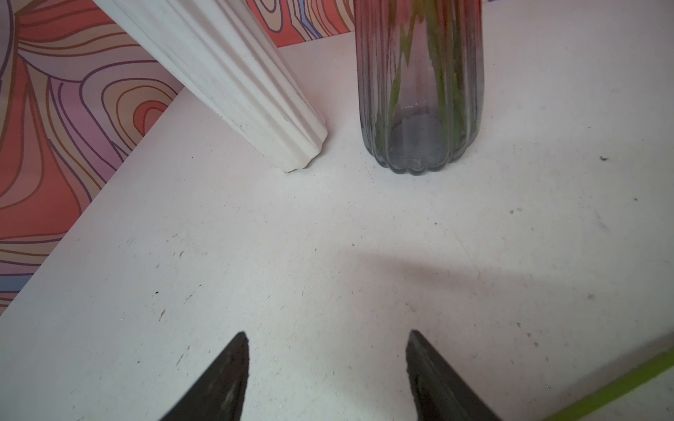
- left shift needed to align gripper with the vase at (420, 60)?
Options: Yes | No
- No
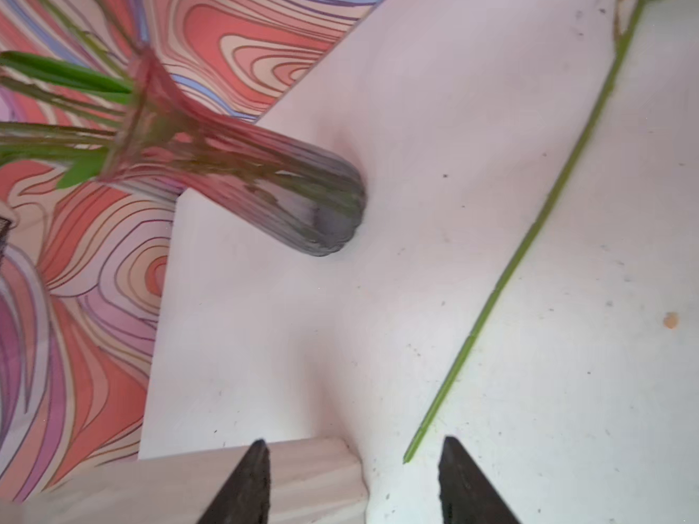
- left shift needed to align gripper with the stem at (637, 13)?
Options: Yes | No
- No
